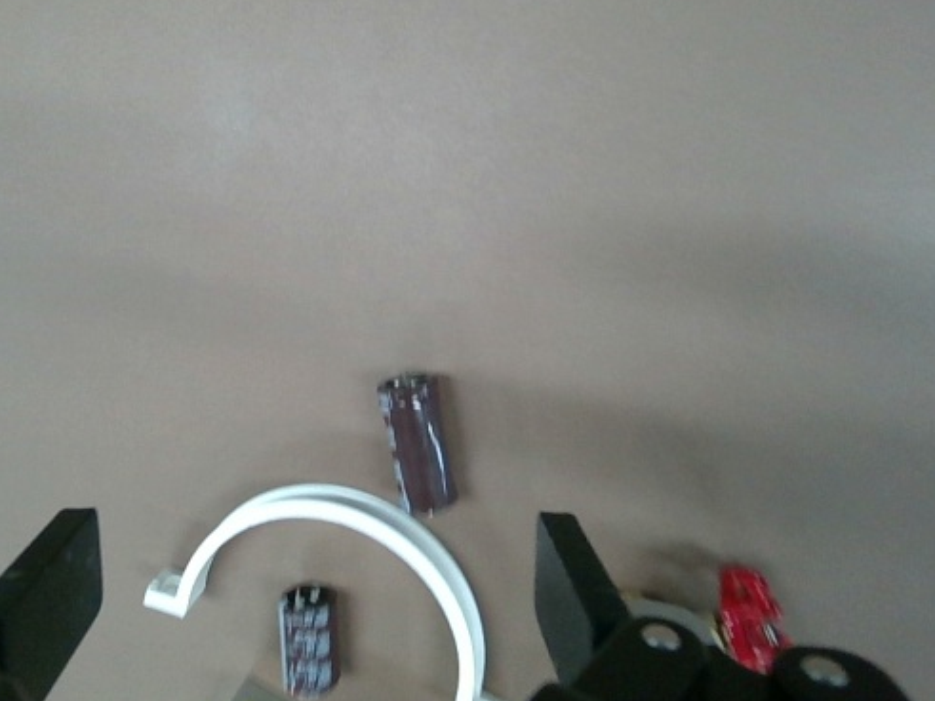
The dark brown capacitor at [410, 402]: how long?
close to 6.6cm
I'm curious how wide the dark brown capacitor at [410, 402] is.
I'd put it at 2.4cm.
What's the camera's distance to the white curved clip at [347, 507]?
It's about 36.1cm away.
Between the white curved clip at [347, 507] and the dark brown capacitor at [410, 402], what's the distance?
Roughly 6.3cm in a straight line.
